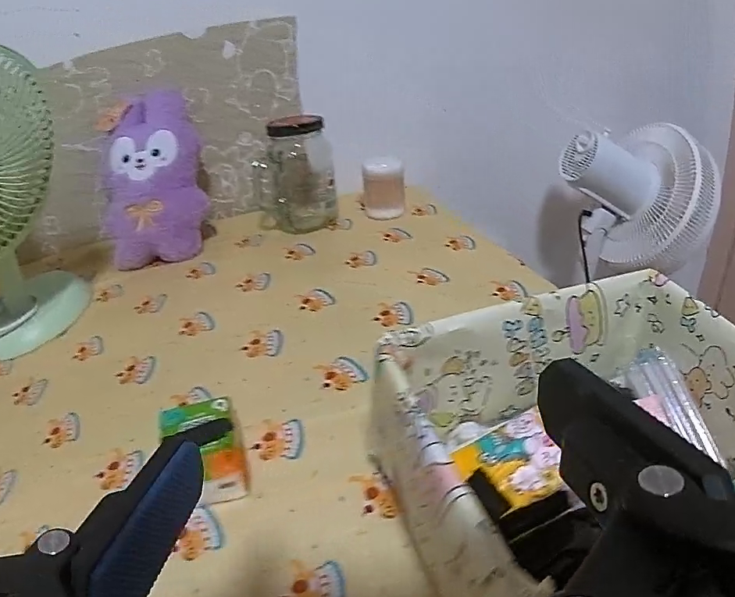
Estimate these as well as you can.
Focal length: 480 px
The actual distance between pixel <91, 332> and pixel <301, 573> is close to 352 mm.
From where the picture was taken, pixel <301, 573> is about 224 mm away.
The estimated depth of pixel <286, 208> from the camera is 600 mm.
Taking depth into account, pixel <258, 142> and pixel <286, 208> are 132 mm apart.
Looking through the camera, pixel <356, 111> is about 678 mm away.
